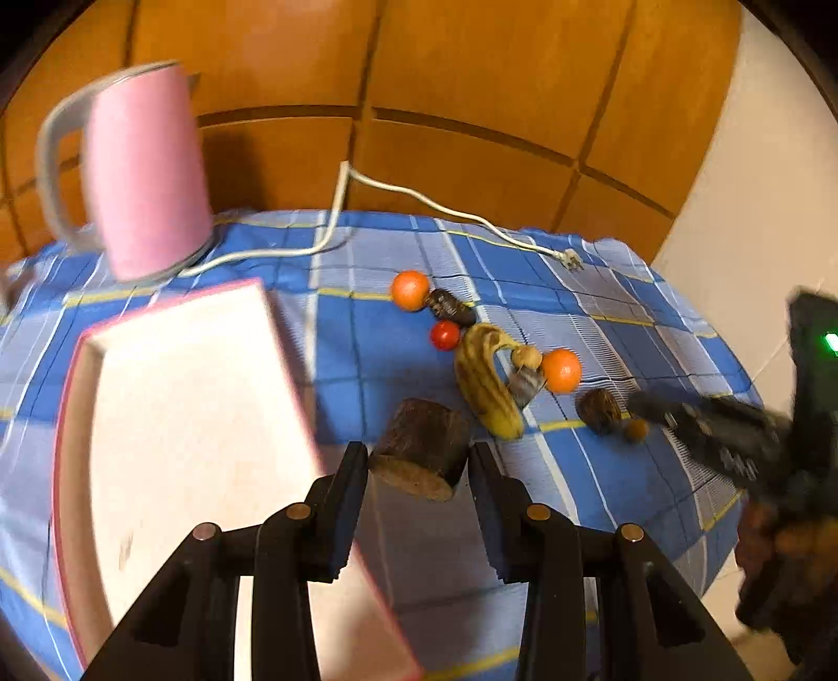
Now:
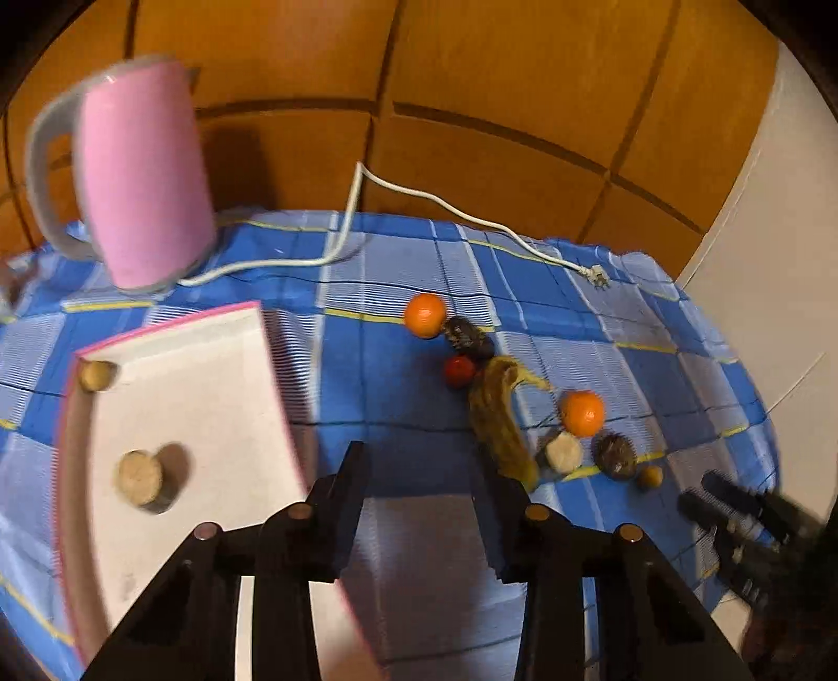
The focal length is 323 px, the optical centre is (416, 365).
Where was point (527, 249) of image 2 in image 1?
[502, 237]
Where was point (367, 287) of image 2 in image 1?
[355, 271]
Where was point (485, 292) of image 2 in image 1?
[464, 273]
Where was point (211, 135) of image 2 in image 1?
[205, 141]
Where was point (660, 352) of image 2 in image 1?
[637, 325]
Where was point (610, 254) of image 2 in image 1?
[583, 242]
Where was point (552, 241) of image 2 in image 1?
[526, 231]
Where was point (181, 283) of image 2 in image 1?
[181, 272]
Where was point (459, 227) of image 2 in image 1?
[437, 220]
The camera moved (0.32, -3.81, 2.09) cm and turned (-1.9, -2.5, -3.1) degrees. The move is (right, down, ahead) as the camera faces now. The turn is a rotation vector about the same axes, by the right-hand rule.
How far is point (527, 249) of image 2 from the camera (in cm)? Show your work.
In image 1: (502, 237)
Lens distortion: too large to triangulate
Depth ≈ 43.9 cm
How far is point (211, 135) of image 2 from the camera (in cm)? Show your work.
In image 1: (205, 141)
Lens distortion: too large to triangulate
Depth ≈ 28.4 cm
